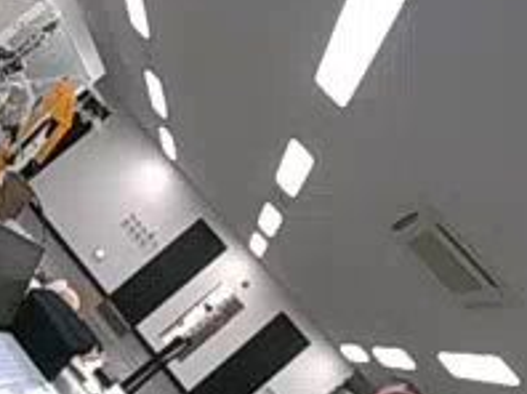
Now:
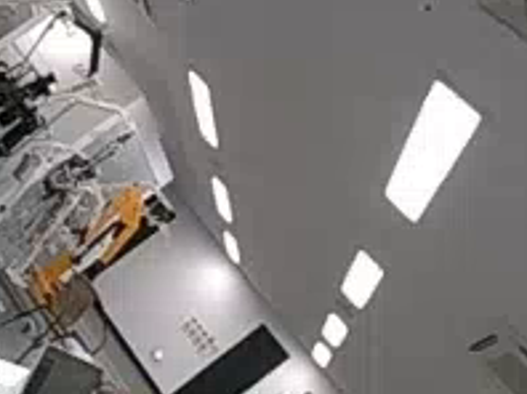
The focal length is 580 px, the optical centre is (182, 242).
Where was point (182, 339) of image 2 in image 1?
[122, 236]
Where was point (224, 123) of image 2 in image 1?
[156, 15]
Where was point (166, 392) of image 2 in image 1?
[109, 289]
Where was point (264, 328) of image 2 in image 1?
[202, 222]
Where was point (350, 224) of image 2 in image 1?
[280, 113]
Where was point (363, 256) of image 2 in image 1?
[295, 145]
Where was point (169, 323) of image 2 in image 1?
[108, 221]
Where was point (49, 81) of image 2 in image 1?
out of view
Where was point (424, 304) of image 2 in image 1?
[352, 189]
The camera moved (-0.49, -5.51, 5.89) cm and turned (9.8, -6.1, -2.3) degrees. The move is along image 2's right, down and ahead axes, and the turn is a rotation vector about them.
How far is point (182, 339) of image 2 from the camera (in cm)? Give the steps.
Match in image 1: (122, 236)
Lens distortion: small
Corrected for the turn = (122, 236) rotated by (-9.8, 6.1, 2.3) degrees = (182, 335)
Disparity in y = 335 - 339 = -4 px, too small to triangulate
Depth by eye ≈ 877.3 cm
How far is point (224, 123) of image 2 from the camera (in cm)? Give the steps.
Match in image 1: (156, 15)
Lens distortion: small
Corrected for the turn = (156, 15) rotated by (-9.8, 6.1, 2.3) degrees = (224, 123)
Disparity in x = 224 - 224 = 0 px, too small to triangulate
Depth by eye ≈ 580.3 cm
